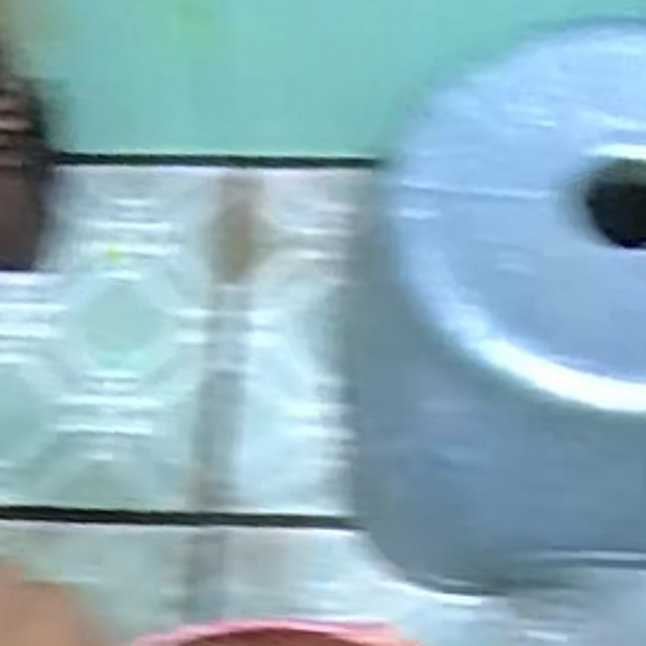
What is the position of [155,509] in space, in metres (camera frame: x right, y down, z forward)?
(-0.073, 0.081, 0.639)

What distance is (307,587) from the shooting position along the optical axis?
0.619 metres

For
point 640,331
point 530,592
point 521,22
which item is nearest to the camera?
point 640,331

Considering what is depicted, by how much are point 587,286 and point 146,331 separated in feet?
0.756

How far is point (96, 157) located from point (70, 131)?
0.023m

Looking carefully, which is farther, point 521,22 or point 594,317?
point 521,22

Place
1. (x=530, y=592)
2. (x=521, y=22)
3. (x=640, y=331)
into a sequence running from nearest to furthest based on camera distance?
(x=640, y=331), (x=530, y=592), (x=521, y=22)

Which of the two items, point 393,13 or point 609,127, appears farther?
point 393,13

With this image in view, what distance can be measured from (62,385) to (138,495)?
71 mm

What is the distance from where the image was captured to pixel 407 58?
69.4cm

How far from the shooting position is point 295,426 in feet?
2.178

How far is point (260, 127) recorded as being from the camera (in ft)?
2.372

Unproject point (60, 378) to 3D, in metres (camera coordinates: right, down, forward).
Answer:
(-0.121, 0.026, 0.682)

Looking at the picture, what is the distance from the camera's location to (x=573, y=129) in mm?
594

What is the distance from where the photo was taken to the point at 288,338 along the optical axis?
2.282 ft

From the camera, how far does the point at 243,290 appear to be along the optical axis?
2.322 ft

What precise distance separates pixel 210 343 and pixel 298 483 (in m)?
0.085

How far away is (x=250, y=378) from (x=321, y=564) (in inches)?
3.91

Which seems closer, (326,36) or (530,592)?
(530,592)

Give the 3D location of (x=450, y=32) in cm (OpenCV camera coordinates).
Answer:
(5.8, -13.2, 68.1)

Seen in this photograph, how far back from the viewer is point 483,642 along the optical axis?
0.610 metres

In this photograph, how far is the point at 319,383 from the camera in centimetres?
68.0

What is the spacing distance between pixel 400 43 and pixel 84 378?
0.696 feet
